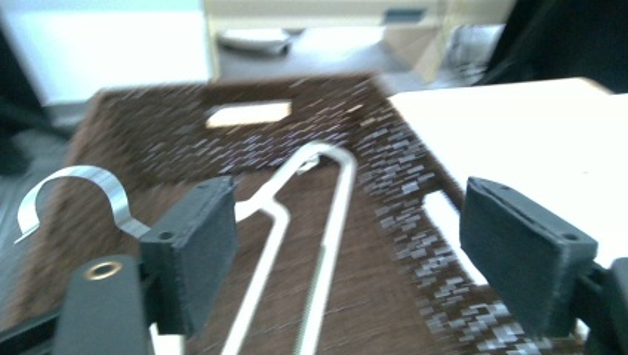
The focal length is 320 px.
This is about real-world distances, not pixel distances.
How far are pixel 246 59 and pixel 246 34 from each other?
13.3cm

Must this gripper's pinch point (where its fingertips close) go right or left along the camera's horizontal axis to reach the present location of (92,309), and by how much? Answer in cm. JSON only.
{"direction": "left", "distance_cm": 4.6}

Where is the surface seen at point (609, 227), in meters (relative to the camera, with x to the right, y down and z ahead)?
(0.348, 0.059, 0.377)

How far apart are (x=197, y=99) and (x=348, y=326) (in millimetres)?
242

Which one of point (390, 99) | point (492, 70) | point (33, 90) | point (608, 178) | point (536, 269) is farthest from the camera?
point (492, 70)

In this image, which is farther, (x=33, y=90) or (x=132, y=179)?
(x=33, y=90)

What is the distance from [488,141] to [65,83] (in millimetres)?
1447

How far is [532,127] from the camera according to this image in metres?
0.510

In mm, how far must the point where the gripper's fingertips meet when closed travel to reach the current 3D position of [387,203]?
224

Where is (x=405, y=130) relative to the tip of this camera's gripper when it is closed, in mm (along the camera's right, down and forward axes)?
(70, -49, 170)

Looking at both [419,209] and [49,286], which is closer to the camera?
[49,286]

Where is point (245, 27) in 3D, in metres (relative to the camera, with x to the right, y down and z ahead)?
(-0.287, -0.622, 1.325)

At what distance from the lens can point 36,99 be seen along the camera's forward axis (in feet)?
3.675

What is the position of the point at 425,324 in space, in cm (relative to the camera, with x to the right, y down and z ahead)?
(9.5, 12.6, 27.3)

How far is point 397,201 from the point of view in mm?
309

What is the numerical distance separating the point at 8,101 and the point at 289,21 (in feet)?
3.440

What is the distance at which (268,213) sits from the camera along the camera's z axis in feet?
1.108

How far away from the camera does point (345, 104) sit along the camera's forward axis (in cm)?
35.2

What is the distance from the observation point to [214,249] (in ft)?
0.268

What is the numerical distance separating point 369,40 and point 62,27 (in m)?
1.663

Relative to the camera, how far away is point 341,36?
7.003 feet

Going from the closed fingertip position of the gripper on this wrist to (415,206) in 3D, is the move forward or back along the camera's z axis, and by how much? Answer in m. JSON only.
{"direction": "forward", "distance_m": 0.168}

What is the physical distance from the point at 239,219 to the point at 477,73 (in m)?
2.005

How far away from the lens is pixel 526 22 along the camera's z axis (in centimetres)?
134.6

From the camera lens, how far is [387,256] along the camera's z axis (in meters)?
0.315

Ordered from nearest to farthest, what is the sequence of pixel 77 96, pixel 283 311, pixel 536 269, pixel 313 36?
1. pixel 536 269
2. pixel 283 311
3. pixel 77 96
4. pixel 313 36
